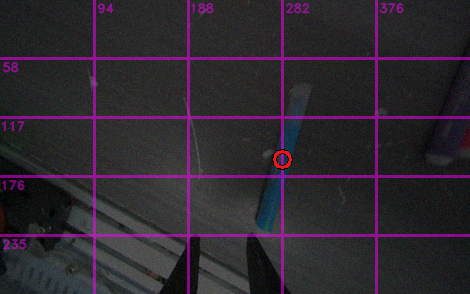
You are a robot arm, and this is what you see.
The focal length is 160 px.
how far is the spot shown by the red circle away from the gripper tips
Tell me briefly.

79 millimeters, roughly.

